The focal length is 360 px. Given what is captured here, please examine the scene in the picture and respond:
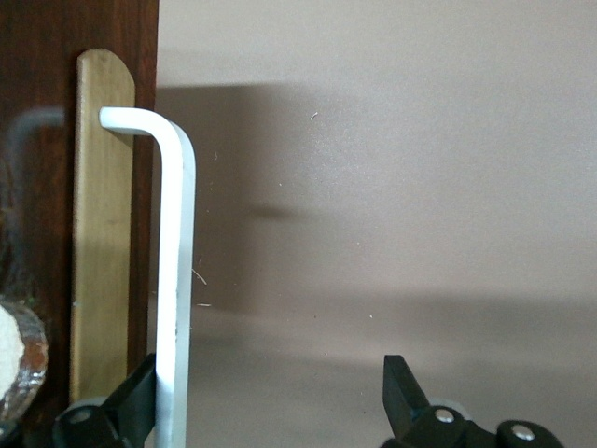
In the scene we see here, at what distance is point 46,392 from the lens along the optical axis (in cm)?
12.2

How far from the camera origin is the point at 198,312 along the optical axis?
28.7 cm

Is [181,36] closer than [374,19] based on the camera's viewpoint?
No

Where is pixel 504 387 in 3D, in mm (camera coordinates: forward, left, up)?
(247, -140, -110)

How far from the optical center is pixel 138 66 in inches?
6.16

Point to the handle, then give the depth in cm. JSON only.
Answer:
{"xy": [174, 280], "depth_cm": 12.5}

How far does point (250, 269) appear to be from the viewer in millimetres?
277

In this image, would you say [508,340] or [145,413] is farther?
[508,340]

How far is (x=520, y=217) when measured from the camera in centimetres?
23.9

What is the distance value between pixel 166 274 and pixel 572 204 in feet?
0.817

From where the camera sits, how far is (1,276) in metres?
0.110

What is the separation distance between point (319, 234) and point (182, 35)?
18.7 cm

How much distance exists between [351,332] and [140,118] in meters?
0.202

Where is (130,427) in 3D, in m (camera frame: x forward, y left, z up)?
(0.115, 0.055, -0.064)

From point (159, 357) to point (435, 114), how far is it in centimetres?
22.2

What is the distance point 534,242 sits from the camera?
0.238 meters

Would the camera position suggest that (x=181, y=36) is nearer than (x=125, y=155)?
No

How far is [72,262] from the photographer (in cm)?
12.9
